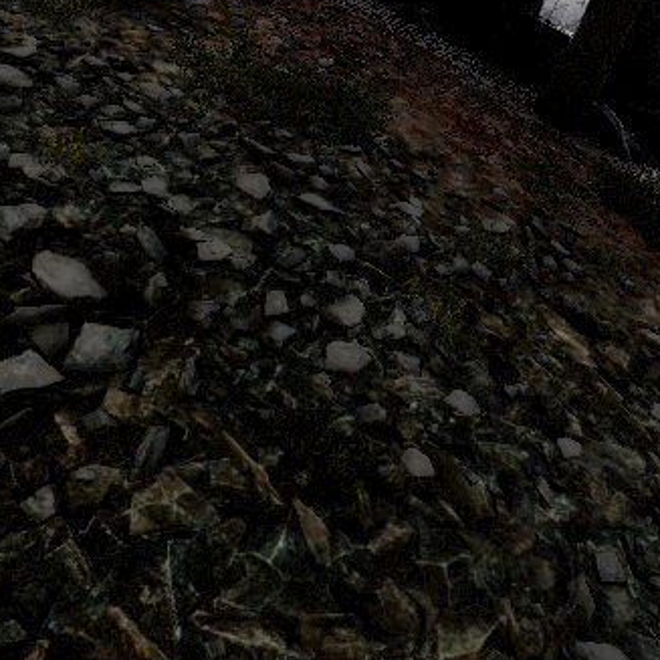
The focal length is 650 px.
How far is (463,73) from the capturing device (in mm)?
6444

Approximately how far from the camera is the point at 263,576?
193 centimetres

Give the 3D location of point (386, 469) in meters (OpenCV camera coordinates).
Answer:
(0.21, 0.47, 2.29)

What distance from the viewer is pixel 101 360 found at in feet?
7.33

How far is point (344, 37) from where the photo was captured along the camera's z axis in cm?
565

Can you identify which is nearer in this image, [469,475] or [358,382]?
[469,475]

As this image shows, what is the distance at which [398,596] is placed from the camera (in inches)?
79.3

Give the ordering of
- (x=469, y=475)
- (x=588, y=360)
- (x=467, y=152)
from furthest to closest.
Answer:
(x=467, y=152)
(x=588, y=360)
(x=469, y=475)

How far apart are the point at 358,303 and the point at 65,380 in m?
1.26

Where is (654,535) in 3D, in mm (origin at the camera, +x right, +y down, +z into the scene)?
(1282, 795, 2521)

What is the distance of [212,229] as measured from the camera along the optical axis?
302 cm

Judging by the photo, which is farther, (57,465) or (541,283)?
(541,283)

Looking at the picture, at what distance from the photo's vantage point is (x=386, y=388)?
263 cm

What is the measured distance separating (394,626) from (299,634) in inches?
11.2

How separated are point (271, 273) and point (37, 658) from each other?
1682 mm

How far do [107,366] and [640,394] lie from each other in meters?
2.49

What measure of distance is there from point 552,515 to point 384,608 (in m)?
0.82

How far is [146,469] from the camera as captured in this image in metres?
2.03

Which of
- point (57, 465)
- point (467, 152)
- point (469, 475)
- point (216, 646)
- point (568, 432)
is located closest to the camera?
point (216, 646)

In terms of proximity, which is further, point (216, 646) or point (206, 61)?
point (206, 61)

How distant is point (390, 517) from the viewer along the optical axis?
2202mm

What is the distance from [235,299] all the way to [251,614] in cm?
126

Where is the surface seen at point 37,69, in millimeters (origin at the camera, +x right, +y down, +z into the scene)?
(-1550, -1411, 3486)
